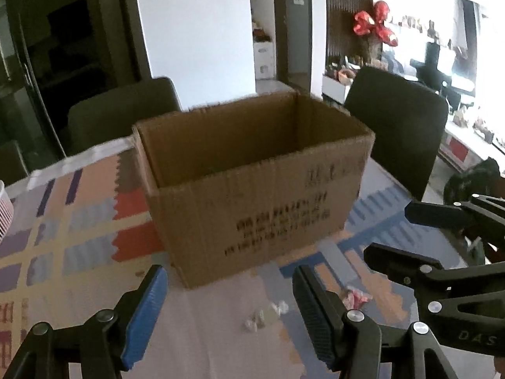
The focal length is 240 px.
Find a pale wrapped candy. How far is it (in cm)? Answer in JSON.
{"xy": [264, 317], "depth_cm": 23.9}
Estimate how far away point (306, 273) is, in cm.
10.2
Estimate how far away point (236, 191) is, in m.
0.189
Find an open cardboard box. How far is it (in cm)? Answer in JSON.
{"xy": [256, 192], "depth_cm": 19.8}
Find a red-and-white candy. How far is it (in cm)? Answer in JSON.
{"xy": [354, 297], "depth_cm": 22.5}
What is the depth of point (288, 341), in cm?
21.9
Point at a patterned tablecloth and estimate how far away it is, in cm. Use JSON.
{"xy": [77, 239], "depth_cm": 34.3}
